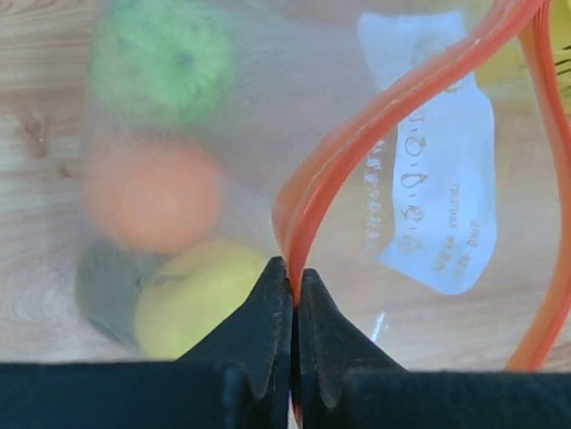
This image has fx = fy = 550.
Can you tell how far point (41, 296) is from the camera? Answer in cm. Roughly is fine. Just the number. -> 37
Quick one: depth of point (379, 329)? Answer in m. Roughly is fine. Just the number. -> 0.43
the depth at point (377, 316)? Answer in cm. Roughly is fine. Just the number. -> 43
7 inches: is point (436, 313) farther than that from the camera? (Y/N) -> Y
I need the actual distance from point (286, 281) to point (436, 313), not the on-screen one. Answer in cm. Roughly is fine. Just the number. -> 34
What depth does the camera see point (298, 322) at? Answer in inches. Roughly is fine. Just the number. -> 4
